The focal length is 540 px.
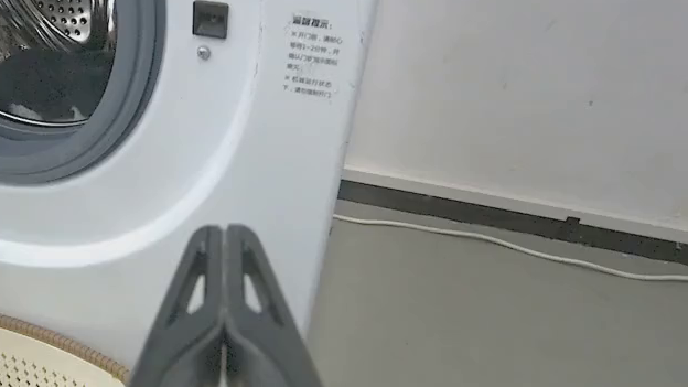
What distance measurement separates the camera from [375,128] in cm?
94.5

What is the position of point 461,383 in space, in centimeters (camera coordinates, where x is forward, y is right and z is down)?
(73.6, 14.6, 24.3)

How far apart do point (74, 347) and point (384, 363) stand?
0.41 meters

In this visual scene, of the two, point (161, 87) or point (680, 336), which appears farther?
point (680, 336)

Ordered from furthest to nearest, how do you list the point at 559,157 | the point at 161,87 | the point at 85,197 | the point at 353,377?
the point at 559,157
the point at 353,377
the point at 85,197
the point at 161,87

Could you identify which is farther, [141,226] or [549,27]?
[549,27]

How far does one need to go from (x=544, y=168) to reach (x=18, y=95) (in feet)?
2.56

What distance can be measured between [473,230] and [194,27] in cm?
74.5

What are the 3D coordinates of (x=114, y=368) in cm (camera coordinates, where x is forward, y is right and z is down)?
(46.9, -21.2, 16.5)

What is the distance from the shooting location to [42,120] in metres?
0.51

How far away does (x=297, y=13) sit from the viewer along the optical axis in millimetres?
306

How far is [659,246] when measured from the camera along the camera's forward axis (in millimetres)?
986

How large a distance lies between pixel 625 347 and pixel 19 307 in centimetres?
79.6

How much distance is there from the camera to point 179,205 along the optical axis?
0.41 m

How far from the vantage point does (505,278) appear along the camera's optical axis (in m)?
0.92

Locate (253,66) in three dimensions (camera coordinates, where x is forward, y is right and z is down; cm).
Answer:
(33.0, -5.5, -7.8)

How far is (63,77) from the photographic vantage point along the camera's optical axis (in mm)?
532

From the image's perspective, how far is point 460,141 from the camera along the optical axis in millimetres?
938

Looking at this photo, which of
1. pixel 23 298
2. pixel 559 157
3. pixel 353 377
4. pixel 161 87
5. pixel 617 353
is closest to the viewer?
pixel 161 87

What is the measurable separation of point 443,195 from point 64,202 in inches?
27.06

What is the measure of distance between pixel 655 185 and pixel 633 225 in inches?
2.74

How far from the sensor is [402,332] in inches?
31.00

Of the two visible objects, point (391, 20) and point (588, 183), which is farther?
point (588, 183)
